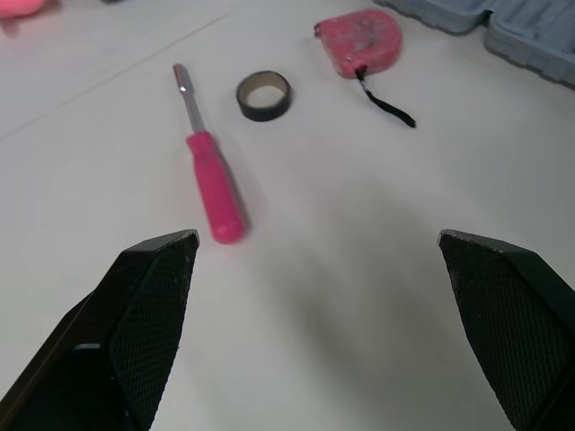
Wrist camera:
### Need the closer of pixel (408,139) and pixel (151,72) to the camera. Use a full sentence.
Comparing pixel (408,139) with pixel (151,72), the nearer to the camera is pixel (408,139).

### From the camera, how far is pixel (532,26)? Use a full sentence.
Pixel (532,26) lies at roughly 26.3 centimeters from the camera.

### What's the range from the camera to pixel (269,144)? Use a full sentence.
The camera sees pixel (269,144) at a depth of 25.6 centimeters.

### What distance separates pixel (494,65) from pixel (532,26)? Use a full sentence.
From pixel (494,65) to pixel (532,26) it is 4.2 centimeters.

### Guess how far pixel (494,65) is from the lens. Use a full sentence.
Pixel (494,65) sits 26.2 centimeters from the camera.

### Work out how far pixel (506,30) is from the camera's viewpoint. Use a full sentence.
In this image, the depth of pixel (506,30) is roughly 25.9 centimeters.

### What's the z-distance of pixel (391,31) from the camera? Use a full sentence.
Along the camera's viewing axis, pixel (391,31) is 27.1 centimeters out.

